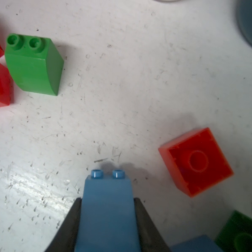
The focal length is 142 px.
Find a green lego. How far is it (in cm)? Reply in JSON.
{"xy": [34, 65], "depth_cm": 10.2}
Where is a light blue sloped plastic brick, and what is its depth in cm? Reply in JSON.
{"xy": [107, 209], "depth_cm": 7.8}
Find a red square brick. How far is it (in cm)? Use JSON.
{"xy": [195, 162], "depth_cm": 9.6}
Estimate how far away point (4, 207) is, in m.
0.12
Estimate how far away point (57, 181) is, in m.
0.12
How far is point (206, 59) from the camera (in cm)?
12.4
